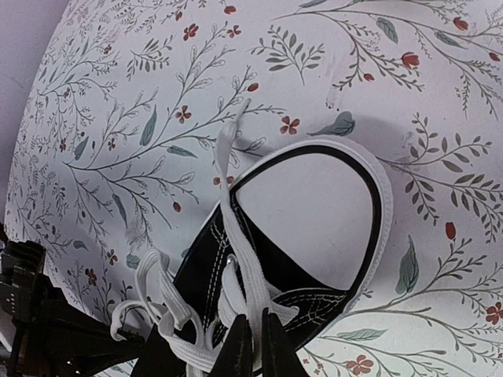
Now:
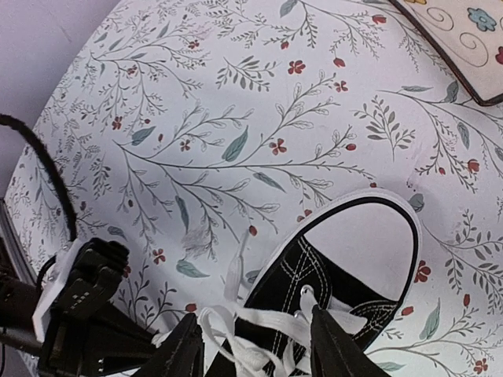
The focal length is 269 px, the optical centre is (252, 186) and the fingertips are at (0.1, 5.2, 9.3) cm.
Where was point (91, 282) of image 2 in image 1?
[10, 282]
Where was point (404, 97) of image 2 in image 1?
[304, 15]
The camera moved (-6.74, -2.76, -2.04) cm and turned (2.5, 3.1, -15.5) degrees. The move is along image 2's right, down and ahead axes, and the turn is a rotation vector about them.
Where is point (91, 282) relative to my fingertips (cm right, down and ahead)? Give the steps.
In image 1: (10, 282)
Lens distortion: too large to triangulate
Depth by eye ≈ 11.3 cm
Right of the camera ≈ -8.1 cm
Down from the camera ≈ 4.8 cm
Offset = (right, down, depth) - fingertips = (-8.1, 4.8, 11.3) - (0.1, 5.2, 9.3) = (-8.2, -0.4, 2.0) cm
Is that point where the fingertips would close? no
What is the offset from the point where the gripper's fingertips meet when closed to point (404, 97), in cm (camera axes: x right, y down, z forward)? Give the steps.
In image 1: (304, 15)
Lens distortion: too large to triangulate
Depth by eye ≈ 18.9 cm
Right of the camera ≈ 12.5 cm
Down from the camera ≈ -7.4 cm
Offset = (right, down, depth) - fingertips = (12.5, -7.4, 18.9) - (0.1, 5.2, 9.3) = (12.4, -12.6, 9.6) cm
Is that point where the fingertips would close? no
